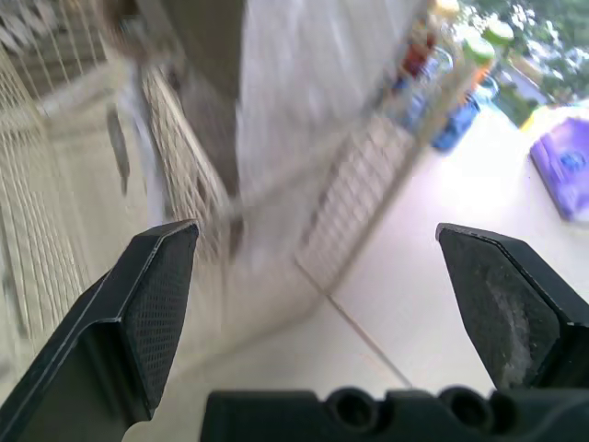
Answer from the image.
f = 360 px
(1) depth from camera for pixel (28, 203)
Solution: 28.3 centimeters.
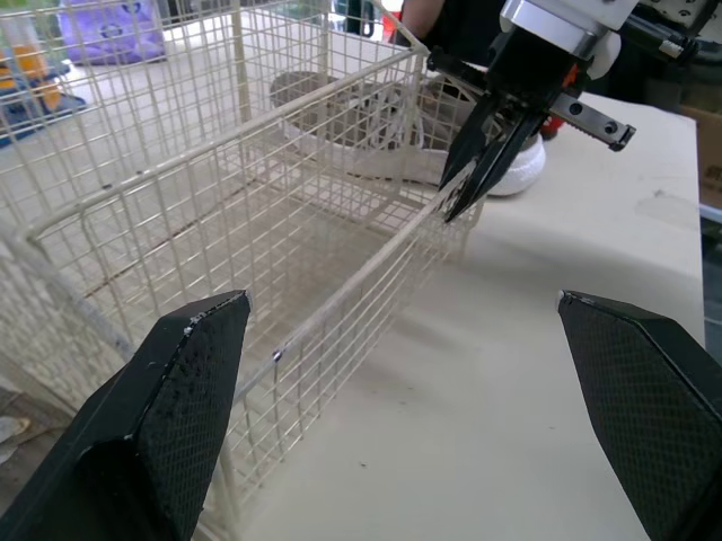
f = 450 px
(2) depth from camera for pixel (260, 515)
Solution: 18.3 centimeters.
